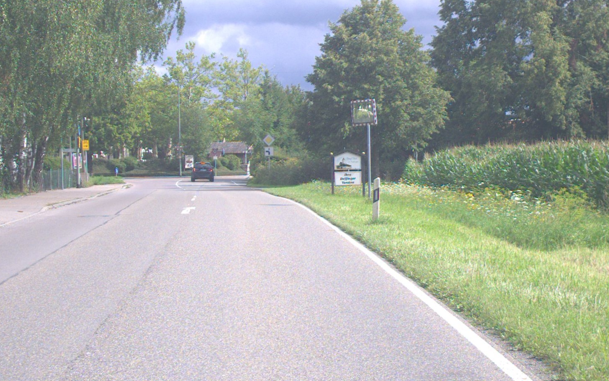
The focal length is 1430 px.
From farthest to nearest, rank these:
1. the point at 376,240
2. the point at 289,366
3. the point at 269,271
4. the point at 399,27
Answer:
the point at 399,27 → the point at 376,240 → the point at 269,271 → the point at 289,366

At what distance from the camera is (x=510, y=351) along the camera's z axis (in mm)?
11012

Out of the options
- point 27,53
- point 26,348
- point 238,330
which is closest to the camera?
point 26,348

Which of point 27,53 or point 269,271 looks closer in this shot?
point 269,271

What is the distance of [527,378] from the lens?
9.64 metres

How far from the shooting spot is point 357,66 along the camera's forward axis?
76337mm

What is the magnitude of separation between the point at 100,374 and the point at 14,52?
3166cm

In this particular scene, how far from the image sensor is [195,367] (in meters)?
10.1

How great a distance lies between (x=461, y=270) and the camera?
55.8 feet

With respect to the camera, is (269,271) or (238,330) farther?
(269,271)

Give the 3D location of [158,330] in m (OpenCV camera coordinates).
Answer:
(-1.23, 1.16, 12.04)

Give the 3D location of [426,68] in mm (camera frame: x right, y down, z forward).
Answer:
(6628, -6589, 77994)

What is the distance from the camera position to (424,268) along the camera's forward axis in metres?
17.7

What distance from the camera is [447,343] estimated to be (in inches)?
438

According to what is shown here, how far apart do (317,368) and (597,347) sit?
83.7 inches

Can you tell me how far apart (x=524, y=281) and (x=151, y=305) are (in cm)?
414

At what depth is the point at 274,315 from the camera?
13.1 metres

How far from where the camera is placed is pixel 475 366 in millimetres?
10129

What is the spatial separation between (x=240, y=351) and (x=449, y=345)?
1694mm

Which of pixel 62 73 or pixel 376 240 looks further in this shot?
pixel 62 73

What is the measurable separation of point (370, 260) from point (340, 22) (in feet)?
196

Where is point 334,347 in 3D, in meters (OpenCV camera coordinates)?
(0.23, 1.19, 11.03)

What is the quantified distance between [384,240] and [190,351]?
1233cm
